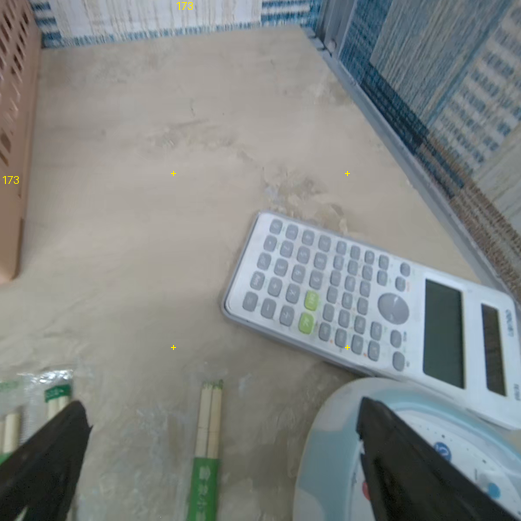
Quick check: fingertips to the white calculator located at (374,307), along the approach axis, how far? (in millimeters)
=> 91 millimeters
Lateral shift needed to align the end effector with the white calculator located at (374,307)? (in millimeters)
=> 92 millimeters to the right
